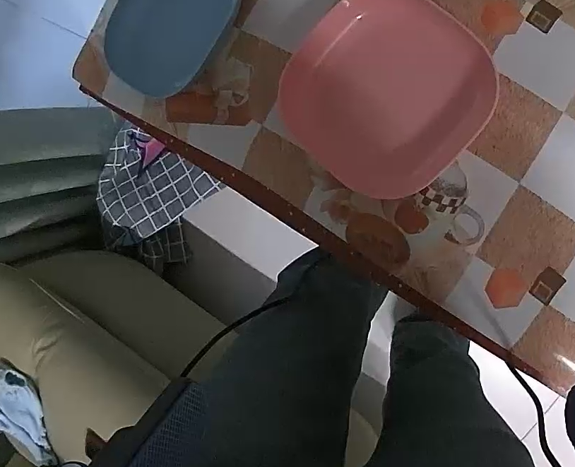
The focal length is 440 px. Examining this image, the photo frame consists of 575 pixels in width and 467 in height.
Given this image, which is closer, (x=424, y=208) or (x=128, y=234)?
(x=424, y=208)

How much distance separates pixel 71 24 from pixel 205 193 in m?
0.791

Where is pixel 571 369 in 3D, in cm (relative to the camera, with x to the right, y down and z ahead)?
(22.0, 10.9, 27.7)

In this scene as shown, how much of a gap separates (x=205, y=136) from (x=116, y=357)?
52.0cm

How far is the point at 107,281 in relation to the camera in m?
0.958

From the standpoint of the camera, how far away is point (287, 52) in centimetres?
34.6

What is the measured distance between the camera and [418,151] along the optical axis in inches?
12.08

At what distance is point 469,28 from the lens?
28.1 centimetres

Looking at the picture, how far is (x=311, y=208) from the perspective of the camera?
351 mm

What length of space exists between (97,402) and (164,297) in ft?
1.214

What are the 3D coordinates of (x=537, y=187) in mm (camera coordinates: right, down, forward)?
(180, -36, 278)

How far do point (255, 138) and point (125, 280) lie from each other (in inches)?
29.28

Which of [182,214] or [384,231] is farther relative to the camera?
[182,214]

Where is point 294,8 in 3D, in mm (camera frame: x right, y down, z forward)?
(-2, -191, 337)

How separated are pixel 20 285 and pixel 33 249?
0.185 meters

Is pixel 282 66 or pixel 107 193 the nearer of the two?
pixel 282 66

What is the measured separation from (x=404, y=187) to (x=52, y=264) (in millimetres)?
901

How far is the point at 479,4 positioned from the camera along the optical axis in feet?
0.900

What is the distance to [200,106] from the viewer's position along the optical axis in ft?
1.244

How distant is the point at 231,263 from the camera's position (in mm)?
1077

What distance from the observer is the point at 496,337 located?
30.1 centimetres
